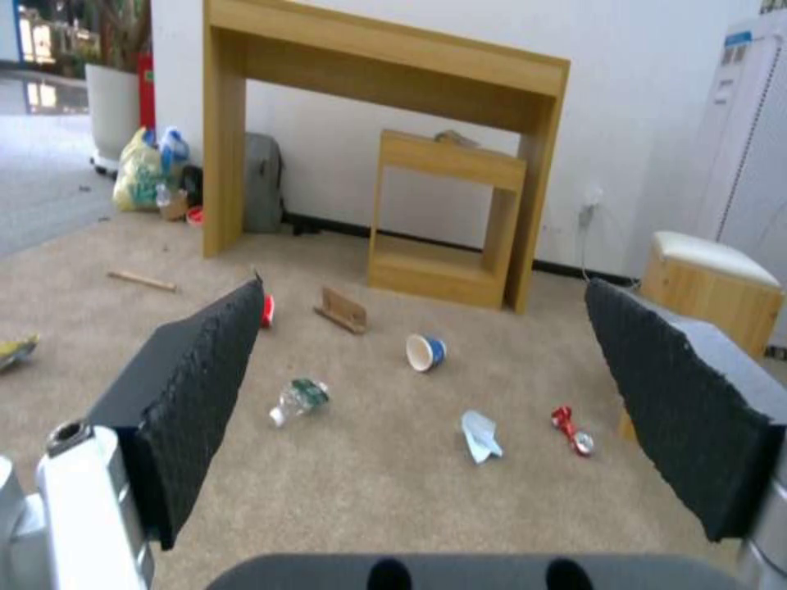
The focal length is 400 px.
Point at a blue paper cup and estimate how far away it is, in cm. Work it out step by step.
Location: (425, 349)
Opposite edges: (407, 353), (446, 353)
Size in the image = 446 − 407 = 39 px
True size ≈ 12.2 cm
Depth = focal length × true size ÷ size in the image = 400 × 12.2 ÷ 39 = 125.1 cm
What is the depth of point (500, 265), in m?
1.66
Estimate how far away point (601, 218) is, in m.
2.19
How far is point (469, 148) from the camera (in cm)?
156.1
